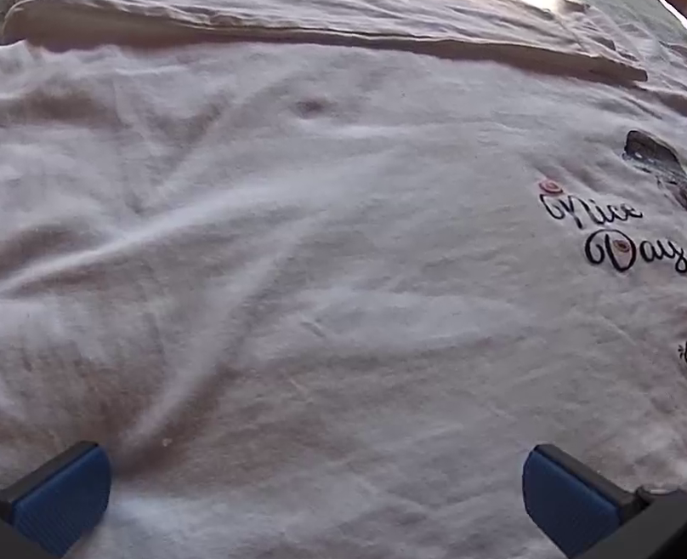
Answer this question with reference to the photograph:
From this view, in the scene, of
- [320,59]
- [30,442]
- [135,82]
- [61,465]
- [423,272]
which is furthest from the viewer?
[320,59]

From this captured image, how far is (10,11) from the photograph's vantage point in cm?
24.6

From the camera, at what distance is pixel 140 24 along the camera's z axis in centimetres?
27.0

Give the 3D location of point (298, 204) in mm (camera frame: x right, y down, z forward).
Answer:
(-16, -26, 219)

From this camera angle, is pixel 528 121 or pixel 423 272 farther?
pixel 528 121

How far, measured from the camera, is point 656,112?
376mm

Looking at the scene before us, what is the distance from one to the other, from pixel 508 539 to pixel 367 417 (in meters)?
0.051

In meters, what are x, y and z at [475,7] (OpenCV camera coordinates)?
(0.090, -0.184, 0.395)

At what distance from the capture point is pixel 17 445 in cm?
13.5

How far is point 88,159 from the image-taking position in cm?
21.3

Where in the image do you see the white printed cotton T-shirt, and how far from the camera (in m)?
(292, 270), 0.196 m

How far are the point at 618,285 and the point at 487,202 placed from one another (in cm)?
6.2

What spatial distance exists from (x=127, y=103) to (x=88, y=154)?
34 millimetres

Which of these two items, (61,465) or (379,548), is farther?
(379,548)

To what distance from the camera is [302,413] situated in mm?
164

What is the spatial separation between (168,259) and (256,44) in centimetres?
15.0

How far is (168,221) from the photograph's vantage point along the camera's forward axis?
0.657 feet

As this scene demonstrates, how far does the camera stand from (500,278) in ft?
0.710
